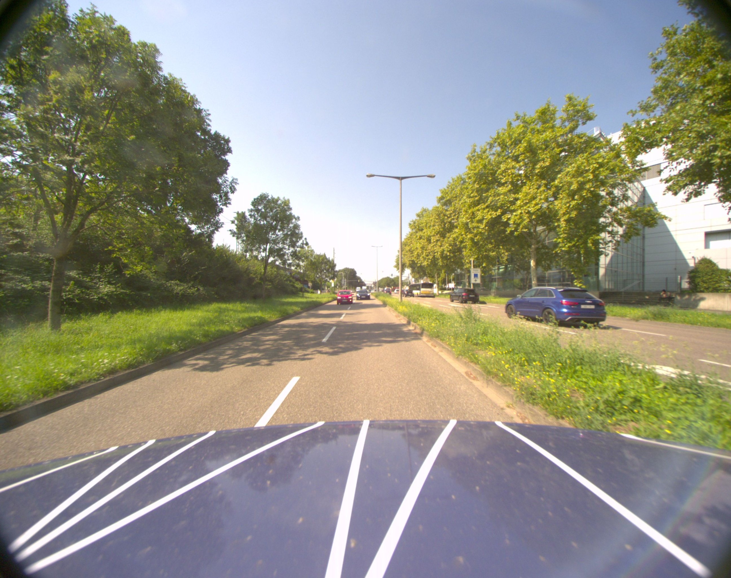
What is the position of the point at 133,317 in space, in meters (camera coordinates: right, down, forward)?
(-9.83, 1.09, 10.82)

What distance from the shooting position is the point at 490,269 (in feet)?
113

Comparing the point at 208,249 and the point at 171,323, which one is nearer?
the point at 171,323

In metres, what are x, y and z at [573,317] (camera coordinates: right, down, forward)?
(7.26, 0.88, 9.01)

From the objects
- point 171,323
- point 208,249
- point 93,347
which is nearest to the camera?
point 93,347

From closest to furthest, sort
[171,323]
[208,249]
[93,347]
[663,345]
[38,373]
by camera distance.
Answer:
[38,373] < [93,347] < [663,345] < [171,323] < [208,249]

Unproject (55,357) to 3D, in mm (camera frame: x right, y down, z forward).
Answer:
(-7235, 1520, 5966)

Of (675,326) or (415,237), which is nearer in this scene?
(675,326)

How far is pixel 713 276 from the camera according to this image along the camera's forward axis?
1752cm

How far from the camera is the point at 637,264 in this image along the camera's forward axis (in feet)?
121

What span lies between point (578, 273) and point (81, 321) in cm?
2763

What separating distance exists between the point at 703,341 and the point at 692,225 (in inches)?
1816

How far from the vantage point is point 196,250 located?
881 inches

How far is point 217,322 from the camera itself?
35.4 ft

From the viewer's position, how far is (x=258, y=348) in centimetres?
747

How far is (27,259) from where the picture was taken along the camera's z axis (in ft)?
35.8

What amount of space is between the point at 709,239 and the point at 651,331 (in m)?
45.4

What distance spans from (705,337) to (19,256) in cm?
2661

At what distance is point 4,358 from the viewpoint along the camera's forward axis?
550 cm

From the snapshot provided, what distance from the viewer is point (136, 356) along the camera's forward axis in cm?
539

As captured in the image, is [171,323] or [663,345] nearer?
[663,345]

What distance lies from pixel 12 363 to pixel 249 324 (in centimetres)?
569

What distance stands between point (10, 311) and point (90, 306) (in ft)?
8.09
